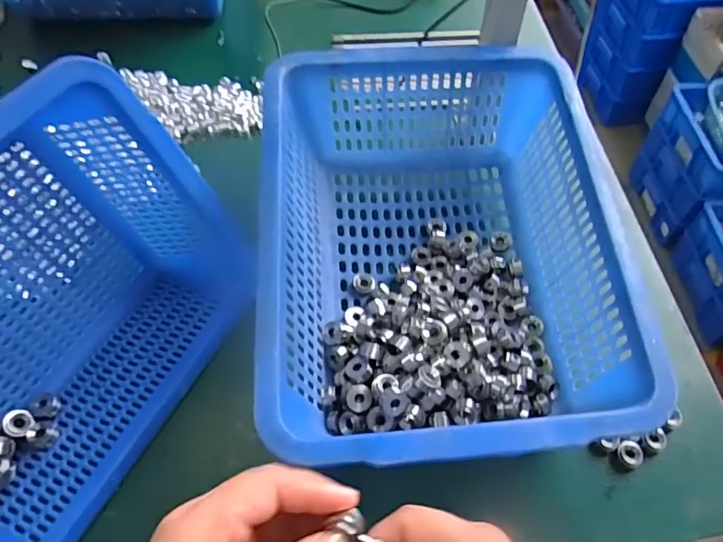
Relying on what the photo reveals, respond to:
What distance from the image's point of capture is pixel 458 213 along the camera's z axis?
54.7 cm

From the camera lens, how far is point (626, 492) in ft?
1.31

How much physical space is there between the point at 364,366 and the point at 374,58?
27.6cm

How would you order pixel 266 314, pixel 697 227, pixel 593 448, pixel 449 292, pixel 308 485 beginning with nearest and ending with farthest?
pixel 308 485, pixel 266 314, pixel 593 448, pixel 449 292, pixel 697 227

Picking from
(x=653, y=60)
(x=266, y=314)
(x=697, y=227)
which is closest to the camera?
(x=266, y=314)

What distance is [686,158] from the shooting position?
142.7 cm

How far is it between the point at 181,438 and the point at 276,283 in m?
0.18

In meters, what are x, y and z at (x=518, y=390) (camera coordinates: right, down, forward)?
(0.124, 0.095, 0.410)

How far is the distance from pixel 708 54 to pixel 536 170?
1.38 meters

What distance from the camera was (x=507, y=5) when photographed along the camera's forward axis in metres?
0.49

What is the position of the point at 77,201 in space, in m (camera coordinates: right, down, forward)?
(-0.228, -0.055, 0.465)

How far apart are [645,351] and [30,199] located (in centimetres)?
46.3

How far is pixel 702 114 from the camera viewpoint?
143.5cm

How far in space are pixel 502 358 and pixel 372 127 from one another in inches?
10.23

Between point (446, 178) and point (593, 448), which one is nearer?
point (593, 448)

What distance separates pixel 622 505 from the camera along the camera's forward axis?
392 millimetres

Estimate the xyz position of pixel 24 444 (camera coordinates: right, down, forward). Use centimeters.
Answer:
(-25.4, 13.3, 43.1)

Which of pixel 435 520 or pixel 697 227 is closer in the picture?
pixel 435 520

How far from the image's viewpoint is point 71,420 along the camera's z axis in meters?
0.44

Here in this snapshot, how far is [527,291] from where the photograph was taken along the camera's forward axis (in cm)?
48.3

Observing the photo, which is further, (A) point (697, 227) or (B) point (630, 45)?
(B) point (630, 45)

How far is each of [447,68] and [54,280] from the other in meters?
0.38

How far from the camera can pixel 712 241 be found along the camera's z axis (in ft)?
4.32
